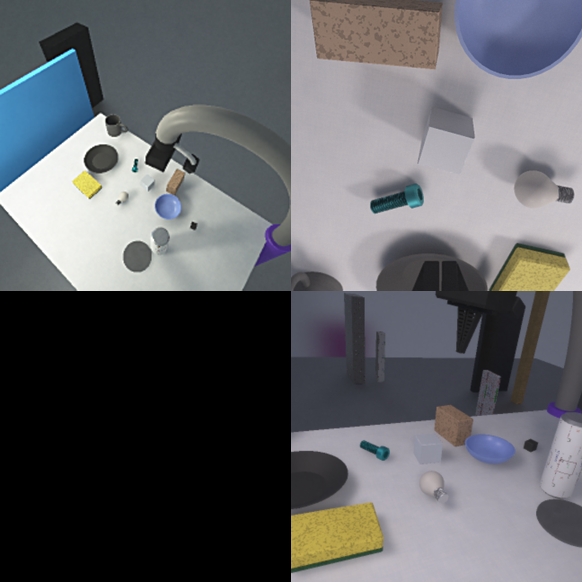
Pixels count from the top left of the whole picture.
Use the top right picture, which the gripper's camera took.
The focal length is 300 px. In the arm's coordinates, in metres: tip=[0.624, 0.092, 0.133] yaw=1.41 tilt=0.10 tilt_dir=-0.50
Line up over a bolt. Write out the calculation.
Bolt: pixel (399, 200)
Where the gripper would land: (448, 84)
Offset right in the image ≈ -0.050 m
Offset up in the image ≈ -0.123 m
Image right, in the arm's axes = (cos(yaw), sin(yaw)) = (cos(1.41), sin(1.41)) = (0.160, 0.987)
Image up, in the arm's axes = (-sin(yaw), cos(yaw)) = (-0.987, 0.160)
Move = offset right × image right + offset up × image up = -0.050 × (0.160, 0.987) + (-0.123) × (-0.987, 0.160) = (0.113, -0.069) m
Target = tip + move = (0.624, 0.092) + (0.113, -0.069) = (0.737, 0.023) m
Distance to move = √(0.113² + (-0.069)²) = 0.132 m
Lined up before the move (within 0.02 m)? 0.132 ≥ 0.02, so no
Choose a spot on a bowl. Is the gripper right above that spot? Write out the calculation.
Bowl: pixel (520, 32)
Where the gripper would land: (448, 84)
Offset right in the image ≈ 0.056 m
Offset up in the image ≈ 0.046 m
Image right, in the arm's axes = (cos(yaw), sin(yaw)) = (cos(1.41), sin(1.41)) = (0.160, 0.987)
Image up, in the arm's axes = (-sin(yaw), cos(yaw)) = (-0.987, 0.160)
Move = offset right × image right + offset up × image up = 0.056 × (0.160, 0.987) + 0.046 × (-0.987, 0.160) = (-0.036, 0.063) m
Target = tip + move = (0.624, 0.092) + (-0.036, 0.063) = (0.588, 0.155) m
Distance to move = √((-0.036)² + 0.063²) = 0.073 m
Lined up (within 0.02 m)? 0.073 ≥ 0.02, so no
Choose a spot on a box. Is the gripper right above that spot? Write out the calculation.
Box: pixel (378, 30)
Where the gripper would land: (448, 84)
Offset right in the image ≈ -0.045 m
Offset up in the image ≈ 0.054 m
Image right, in the arm's axes = (cos(yaw), sin(yaw)) = (cos(1.41), sin(1.41)) = (0.160, 0.987)
Image up, in the arm's axes = (-sin(yaw), cos(yaw)) = (-0.987, 0.160)
Move = offset right × image right + offset up × image up = -0.045 × (0.160, 0.987) + 0.054 × (-0.987, 0.160) = (-0.060, -0.036) m
Target = tip + move = (0.624, 0.092) + (-0.060, -0.036) = (0.564, 0.056) m
Distance to move = √((-0.060)² + (-0.036)²) = 0.070 m
Lined up (within 0.02 m)? 0.070 ≥ 0.02, so no
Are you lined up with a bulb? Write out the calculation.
Bulb: pixel (540, 190)
Where the gripper would land: (448, 84)
Offset right in the image ≈ 0.089 m
Offset up in the image ≈ -0.091 m
Image right, in the arm's axes = (cos(yaw), sin(yaw)) = (cos(1.41), sin(1.41)) = (0.160, 0.987)
Image up, in the arm's axes = (-sin(yaw), cos(yaw)) = (-0.987, 0.160)
Move = offset right × image right + offset up × image up = 0.089 × (0.160, 0.987) + (-0.091) × (-0.987, 0.160) = (0.104, 0.073) m
Target = tip + move = (0.624, 0.092) + (0.104, 0.073) = (0.728, 0.165) m
Distance to move = √(0.104² + 0.073²) = 0.127 m
Lined up (within 0.02 m)? 0.127 ≥ 0.02, so no
